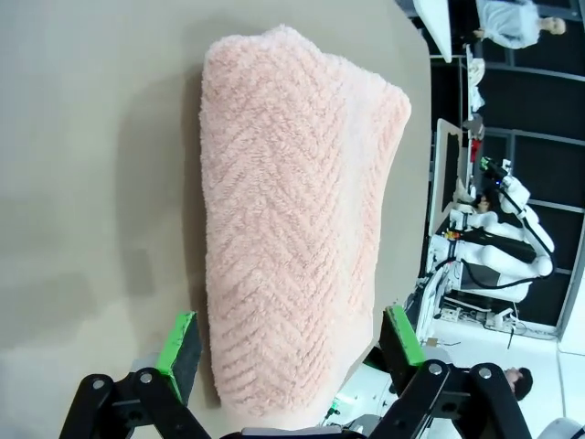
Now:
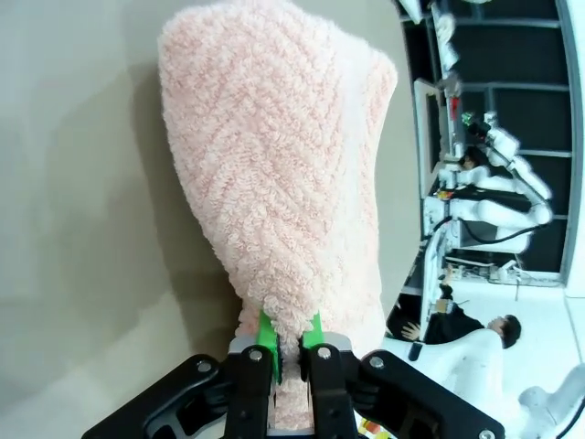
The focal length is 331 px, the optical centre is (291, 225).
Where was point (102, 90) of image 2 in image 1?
[140, 86]
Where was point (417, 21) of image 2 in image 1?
[448, 60]
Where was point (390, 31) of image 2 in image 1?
[419, 67]
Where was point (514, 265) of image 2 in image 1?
[511, 313]
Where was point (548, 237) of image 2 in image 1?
[549, 289]
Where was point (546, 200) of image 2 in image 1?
[551, 253]
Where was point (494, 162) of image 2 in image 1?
[505, 208]
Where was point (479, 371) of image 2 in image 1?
hidden
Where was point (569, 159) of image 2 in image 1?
[582, 215]
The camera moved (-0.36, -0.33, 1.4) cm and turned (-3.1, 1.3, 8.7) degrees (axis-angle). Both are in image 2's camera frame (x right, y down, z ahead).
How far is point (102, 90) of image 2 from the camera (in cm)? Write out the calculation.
Match in image 1: (140, 86)
Lens distortion: too large to triangulate
Depth by eye ~ 11.7 cm
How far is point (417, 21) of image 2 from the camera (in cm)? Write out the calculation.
Match in image 1: (448, 60)
Lens distortion: too large to triangulate
Depth by eye ~ 98.4 cm
